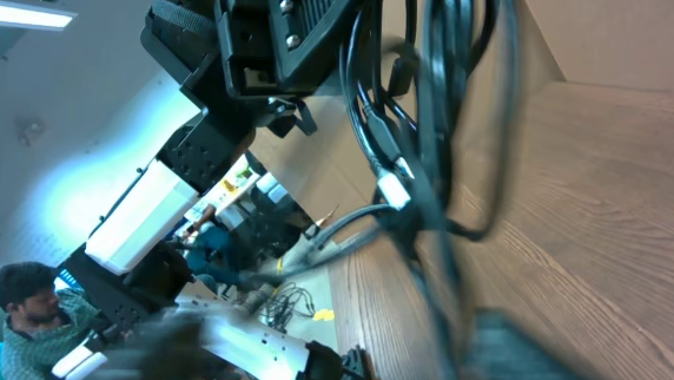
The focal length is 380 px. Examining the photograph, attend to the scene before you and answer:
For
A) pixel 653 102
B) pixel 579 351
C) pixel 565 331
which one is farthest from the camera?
pixel 653 102

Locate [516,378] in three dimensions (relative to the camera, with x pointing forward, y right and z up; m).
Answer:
(0.078, 0.037, -0.039)

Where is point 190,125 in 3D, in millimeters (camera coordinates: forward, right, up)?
(321, -121, 53)

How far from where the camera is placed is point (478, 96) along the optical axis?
3.318ft

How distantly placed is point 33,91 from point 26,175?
78.2 cm

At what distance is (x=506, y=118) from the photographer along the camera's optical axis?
40.31 inches

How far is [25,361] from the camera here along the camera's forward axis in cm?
165.9

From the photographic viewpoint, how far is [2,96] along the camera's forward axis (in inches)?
134.34

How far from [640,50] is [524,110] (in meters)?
0.320

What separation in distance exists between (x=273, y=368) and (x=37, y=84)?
403.7cm

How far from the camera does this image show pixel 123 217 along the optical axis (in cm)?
40.7

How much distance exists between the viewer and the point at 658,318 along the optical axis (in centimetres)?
42.8

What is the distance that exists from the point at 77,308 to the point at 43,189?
7.856 ft

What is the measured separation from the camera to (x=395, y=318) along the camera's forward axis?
29.13 inches

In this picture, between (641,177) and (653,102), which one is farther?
(653,102)

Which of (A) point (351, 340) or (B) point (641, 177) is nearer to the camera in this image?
(B) point (641, 177)

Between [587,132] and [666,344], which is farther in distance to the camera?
[587,132]

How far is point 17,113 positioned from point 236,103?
13.866ft

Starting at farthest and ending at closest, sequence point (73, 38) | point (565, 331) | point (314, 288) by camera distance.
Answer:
point (73, 38) > point (314, 288) > point (565, 331)

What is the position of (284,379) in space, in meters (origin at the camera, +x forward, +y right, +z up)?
(0.511, -0.069, -0.250)

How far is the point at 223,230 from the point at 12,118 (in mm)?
2114

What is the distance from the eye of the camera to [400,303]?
764 mm

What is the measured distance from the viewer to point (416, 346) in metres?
0.649
